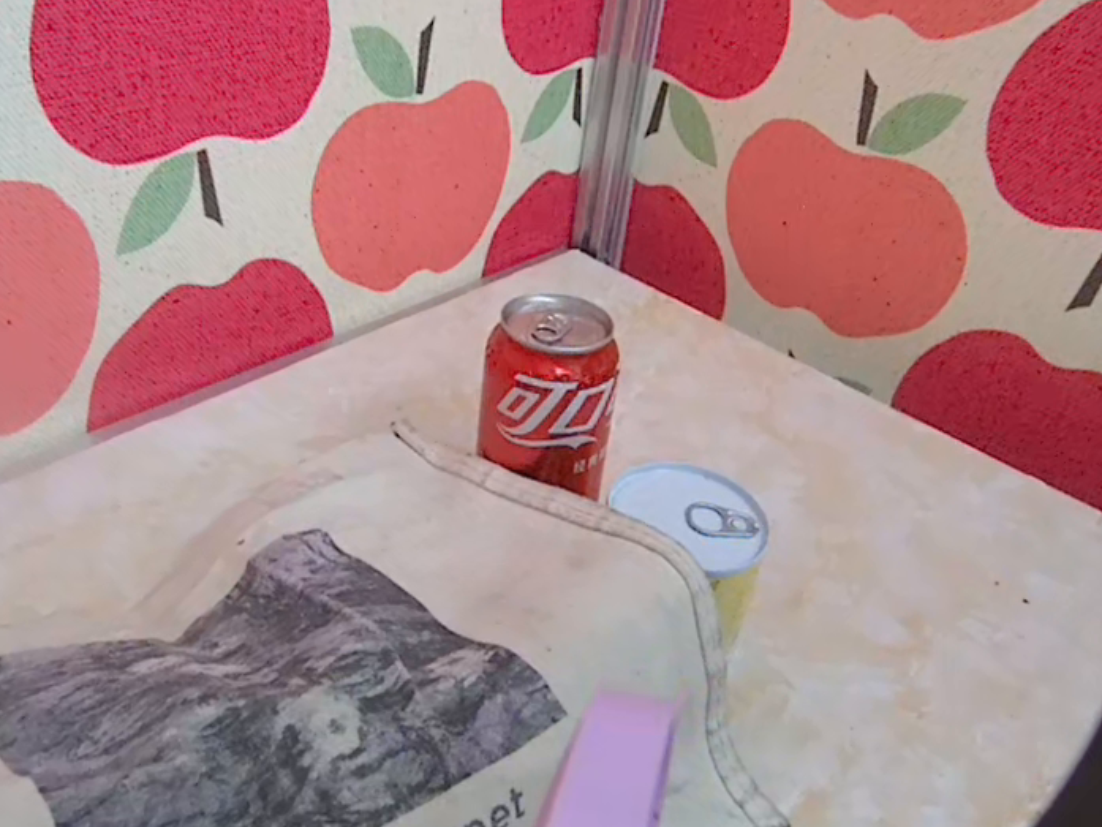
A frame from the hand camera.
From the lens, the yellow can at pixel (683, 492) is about 50.1 cm away.
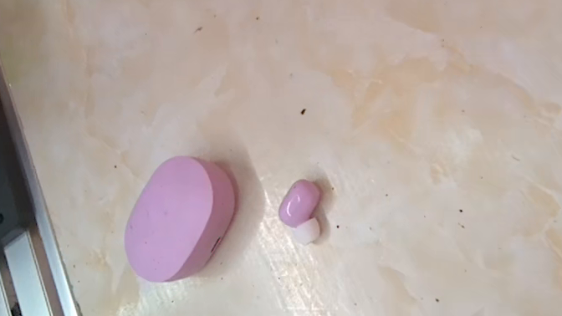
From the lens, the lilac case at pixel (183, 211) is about 26.1 cm away.
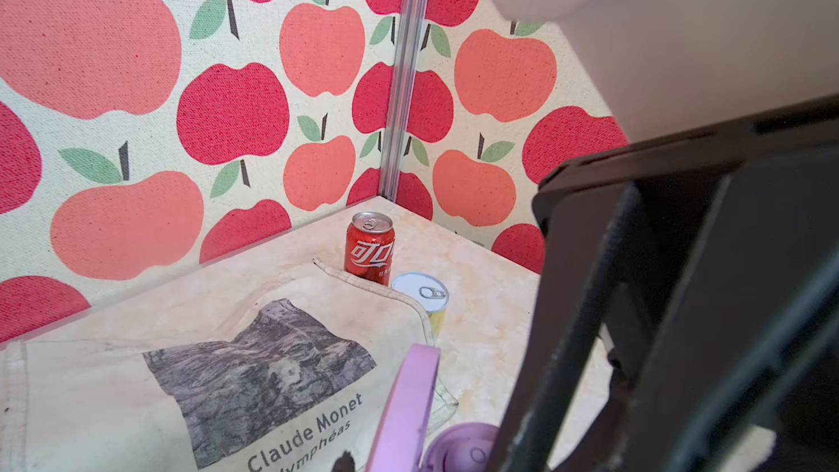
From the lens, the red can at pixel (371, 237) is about 47.9 cm away.
